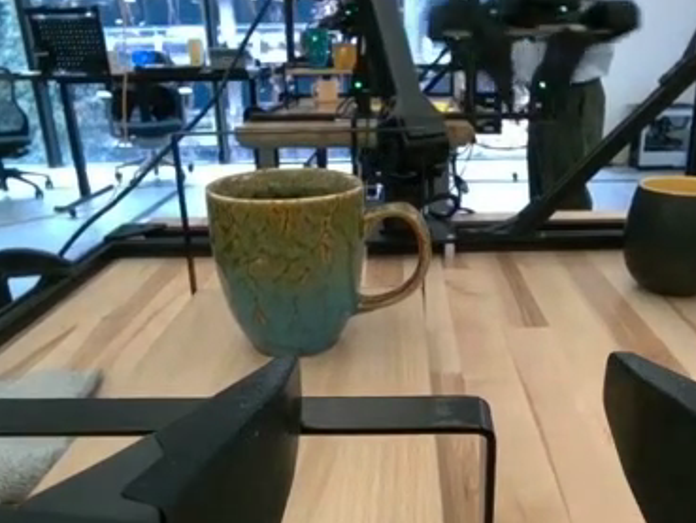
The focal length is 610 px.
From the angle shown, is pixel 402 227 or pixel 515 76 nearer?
pixel 515 76

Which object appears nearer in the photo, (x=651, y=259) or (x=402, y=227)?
(x=651, y=259)

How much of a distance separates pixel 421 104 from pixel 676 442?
67.5cm

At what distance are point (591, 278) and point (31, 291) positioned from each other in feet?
1.973

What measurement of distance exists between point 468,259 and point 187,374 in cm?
43.9

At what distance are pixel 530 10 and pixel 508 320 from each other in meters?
0.280

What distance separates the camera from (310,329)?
411mm

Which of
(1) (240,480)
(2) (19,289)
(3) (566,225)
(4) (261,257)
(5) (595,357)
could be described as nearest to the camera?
(1) (240,480)

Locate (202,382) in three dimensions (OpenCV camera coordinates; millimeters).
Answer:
(-89, 75, 384)

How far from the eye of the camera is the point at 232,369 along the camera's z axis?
40.1 cm

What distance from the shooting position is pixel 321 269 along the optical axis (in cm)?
39.4

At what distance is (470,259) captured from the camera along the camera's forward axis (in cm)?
74.6

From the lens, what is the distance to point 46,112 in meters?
4.594

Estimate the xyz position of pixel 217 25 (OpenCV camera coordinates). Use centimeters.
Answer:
(-88.0, -161.1, 427.7)

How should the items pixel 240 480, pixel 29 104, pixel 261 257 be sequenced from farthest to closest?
pixel 29 104, pixel 261 257, pixel 240 480

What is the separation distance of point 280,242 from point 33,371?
0.272 m

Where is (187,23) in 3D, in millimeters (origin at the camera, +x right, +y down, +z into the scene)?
(-1082, -1617, 4272)

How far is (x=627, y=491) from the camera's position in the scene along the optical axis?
345mm

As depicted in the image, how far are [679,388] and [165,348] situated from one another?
15.38 inches

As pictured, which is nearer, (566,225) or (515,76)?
(515,76)

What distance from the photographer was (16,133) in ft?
14.987

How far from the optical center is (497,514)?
1.090ft

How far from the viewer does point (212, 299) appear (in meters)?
0.520
